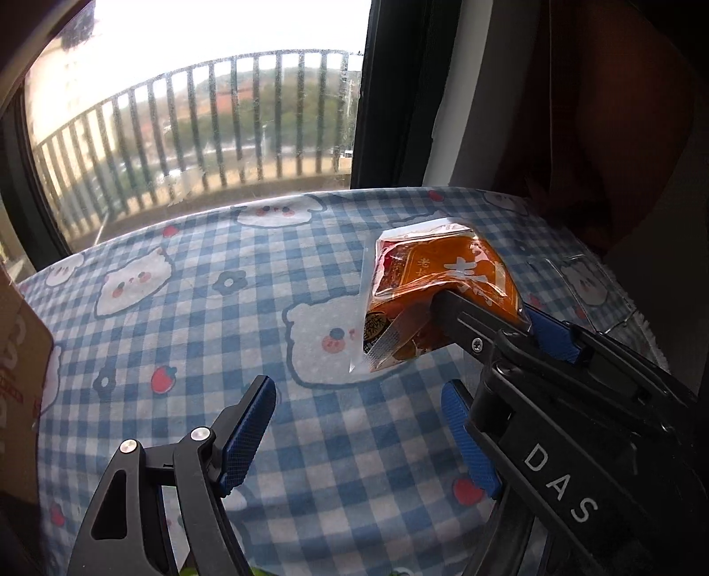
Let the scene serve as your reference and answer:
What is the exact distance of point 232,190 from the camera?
18.57 inches

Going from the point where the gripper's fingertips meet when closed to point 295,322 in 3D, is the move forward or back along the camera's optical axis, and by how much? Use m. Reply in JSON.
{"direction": "forward", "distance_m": 0.070}

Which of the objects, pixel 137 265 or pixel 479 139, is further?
pixel 479 139

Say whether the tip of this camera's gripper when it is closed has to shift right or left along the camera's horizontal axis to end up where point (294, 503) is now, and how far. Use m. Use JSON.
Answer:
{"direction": "left", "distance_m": 0.036}

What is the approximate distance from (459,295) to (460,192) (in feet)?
1.000

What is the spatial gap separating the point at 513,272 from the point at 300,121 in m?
0.437

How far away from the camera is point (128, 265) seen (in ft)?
0.724

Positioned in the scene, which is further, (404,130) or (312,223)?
(404,130)

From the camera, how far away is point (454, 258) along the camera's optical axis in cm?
14.2

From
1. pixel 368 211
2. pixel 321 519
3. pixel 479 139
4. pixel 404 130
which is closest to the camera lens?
pixel 321 519

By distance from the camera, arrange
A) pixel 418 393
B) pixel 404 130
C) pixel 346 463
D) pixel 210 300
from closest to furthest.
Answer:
pixel 346 463 < pixel 418 393 < pixel 210 300 < pixel 404 130

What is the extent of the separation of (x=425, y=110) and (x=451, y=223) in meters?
0.354

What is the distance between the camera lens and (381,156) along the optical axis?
1.502 ft

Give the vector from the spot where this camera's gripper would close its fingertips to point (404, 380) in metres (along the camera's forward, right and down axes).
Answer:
(0.049, 0.032, 0.014)

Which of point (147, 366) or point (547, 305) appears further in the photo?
point (547, 305)

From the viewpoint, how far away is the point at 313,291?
8.68 inches

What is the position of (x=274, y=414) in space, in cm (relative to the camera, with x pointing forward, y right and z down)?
(15.5, -5.2, 6.6)

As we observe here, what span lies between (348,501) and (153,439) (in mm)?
133

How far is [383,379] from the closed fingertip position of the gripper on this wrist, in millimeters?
53

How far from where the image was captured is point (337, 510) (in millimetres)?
123

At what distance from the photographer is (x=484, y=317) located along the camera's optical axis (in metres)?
0.093

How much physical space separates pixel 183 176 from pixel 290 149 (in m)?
0.221

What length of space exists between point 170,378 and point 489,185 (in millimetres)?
547

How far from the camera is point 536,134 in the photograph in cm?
31.5

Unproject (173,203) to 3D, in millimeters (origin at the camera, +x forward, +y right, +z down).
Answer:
(438, -381, -217)

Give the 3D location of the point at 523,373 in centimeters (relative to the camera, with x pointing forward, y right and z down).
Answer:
(6.1, 4.3, 1.7)

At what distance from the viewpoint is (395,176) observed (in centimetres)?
48.4
